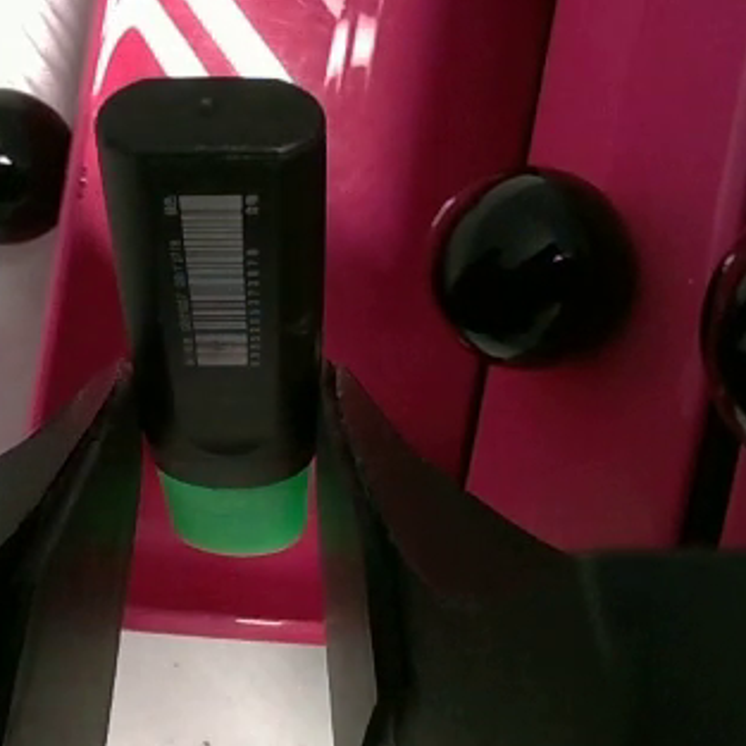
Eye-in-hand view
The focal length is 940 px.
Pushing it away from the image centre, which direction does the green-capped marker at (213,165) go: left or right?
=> left
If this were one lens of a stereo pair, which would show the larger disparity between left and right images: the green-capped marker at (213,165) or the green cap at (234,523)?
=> the green-capped marker
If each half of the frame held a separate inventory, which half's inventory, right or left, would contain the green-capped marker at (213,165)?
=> left
